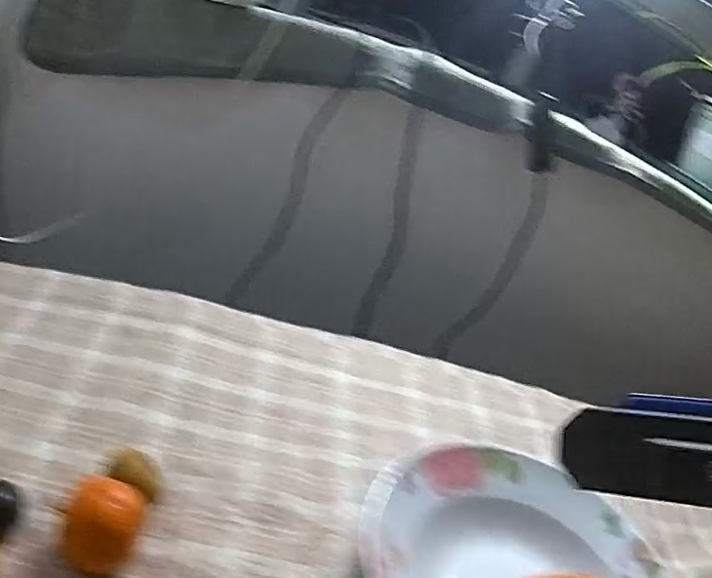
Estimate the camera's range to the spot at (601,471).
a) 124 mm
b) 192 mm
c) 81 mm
a

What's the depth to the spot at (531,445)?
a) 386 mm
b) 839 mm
a

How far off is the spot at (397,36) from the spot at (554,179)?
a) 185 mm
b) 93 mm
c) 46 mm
a

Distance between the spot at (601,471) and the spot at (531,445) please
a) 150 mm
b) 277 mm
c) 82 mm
b

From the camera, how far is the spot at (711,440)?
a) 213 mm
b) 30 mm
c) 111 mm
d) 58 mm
c

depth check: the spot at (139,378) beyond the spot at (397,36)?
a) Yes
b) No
b

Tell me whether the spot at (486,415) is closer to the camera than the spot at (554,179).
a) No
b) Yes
b

